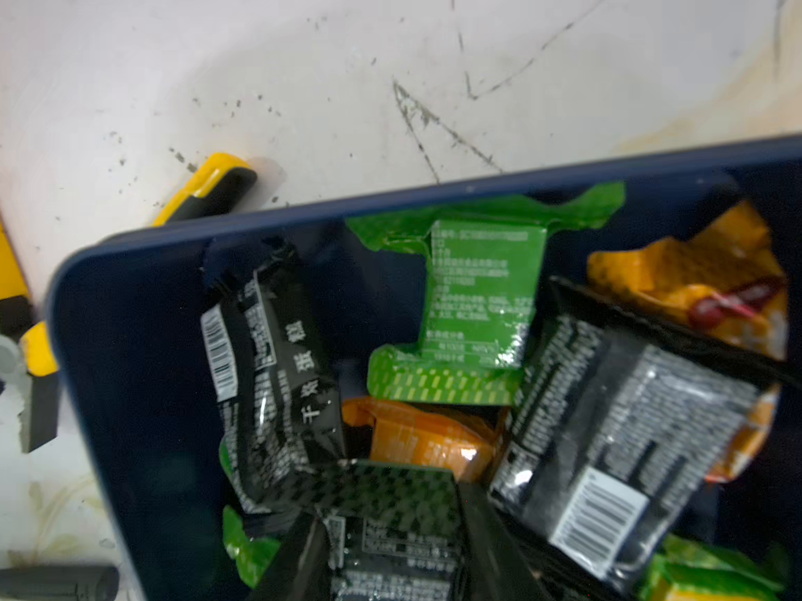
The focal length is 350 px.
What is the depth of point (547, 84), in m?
0.105
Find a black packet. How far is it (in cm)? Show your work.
Location: (636, 398)
Edge pixels: (579, 565), (672, 324)
Span in the image = √((672 - 579)² + (565 - 324)²) = 258 px
Physical span ≈ 6.7 cm
Depth = focal length · physical span / span in the image = 350 · 6.7 / 258 = 9.1 cm
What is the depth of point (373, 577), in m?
0.072
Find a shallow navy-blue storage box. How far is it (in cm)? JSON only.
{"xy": [139, 326], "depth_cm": 10.5}
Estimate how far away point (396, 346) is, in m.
0.114
